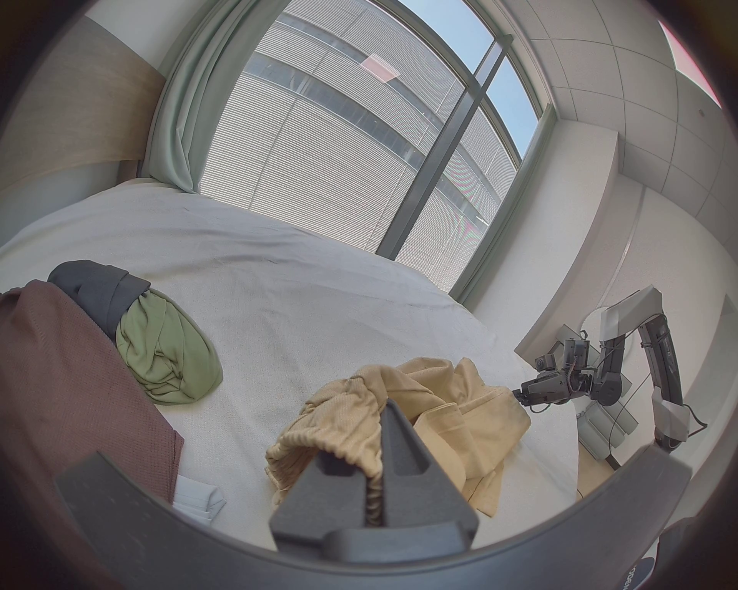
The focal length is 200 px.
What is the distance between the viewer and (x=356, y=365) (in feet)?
1.041

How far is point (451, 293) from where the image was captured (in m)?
1.977

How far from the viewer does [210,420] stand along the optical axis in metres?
0.138

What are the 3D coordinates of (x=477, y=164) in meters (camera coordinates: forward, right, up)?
(1.418, 0.953, 1.145)

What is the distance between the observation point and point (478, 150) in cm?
134.8

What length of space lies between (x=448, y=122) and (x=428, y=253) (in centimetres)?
109.4

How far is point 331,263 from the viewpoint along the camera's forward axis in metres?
0.720

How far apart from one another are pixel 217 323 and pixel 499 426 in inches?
17.67

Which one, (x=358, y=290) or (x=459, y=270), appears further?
(x=459, y=270)

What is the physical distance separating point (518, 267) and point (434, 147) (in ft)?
4.451

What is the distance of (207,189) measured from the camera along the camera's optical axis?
762 millimetres

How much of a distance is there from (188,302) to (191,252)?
0.163 m

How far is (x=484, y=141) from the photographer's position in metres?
1.327

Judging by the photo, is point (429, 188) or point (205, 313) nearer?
point (205, 313)

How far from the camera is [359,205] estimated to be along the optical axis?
4.174 feet

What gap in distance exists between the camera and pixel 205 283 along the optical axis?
28.4 cm

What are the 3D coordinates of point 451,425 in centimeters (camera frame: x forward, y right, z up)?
(12.7, 6.2, -9.8)

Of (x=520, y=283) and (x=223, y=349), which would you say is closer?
(x=223, y=349)

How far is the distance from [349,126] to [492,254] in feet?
5.671

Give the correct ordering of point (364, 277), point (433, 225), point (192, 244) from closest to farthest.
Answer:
point (192, 244) < point (364, 277) < point (433, 225)

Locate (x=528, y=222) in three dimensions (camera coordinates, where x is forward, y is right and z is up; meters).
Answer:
(1.599, 1.609, 0.738)

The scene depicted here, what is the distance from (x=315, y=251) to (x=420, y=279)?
836 mm

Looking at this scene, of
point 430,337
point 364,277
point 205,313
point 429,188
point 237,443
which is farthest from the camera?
point 429,188
